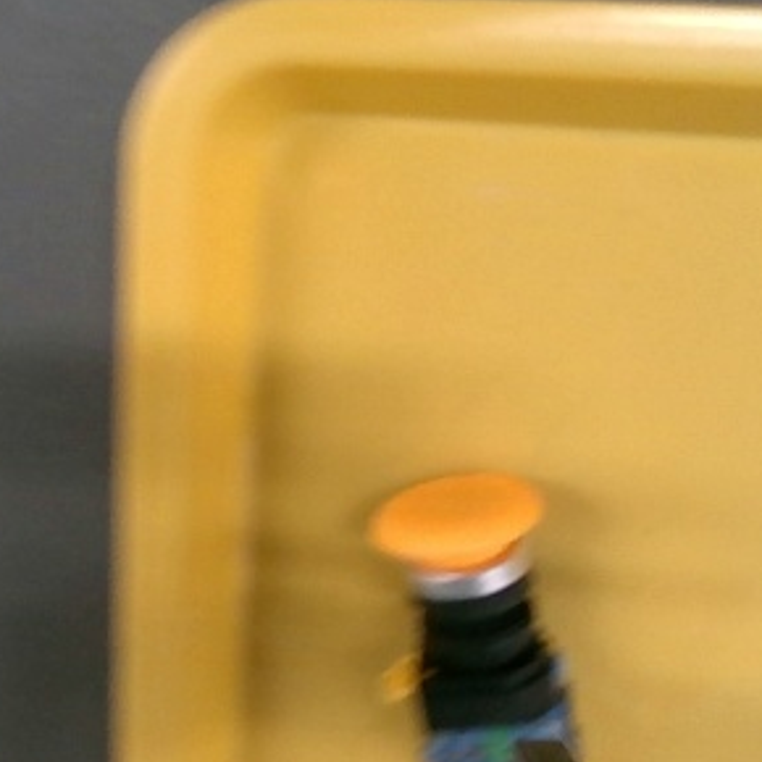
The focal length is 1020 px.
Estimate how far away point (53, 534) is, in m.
0.29
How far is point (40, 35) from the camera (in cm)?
25.3
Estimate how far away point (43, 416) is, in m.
0.28
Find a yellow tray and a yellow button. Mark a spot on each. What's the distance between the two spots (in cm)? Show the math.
Yellow tray: pixel (737, 277), depth ≈ 22.8 cm
Yellow button: pixel (450, 521), depth ≈ 22.8 cm
Difference in the image plane ≈ 8.5 cm
Depth difference = 22.8 - 22.8 = 0.0 cm
Total distance = √(difference in the image plane² + depth difference²) = √(8.5² + 0.0²) = 8.5 cm
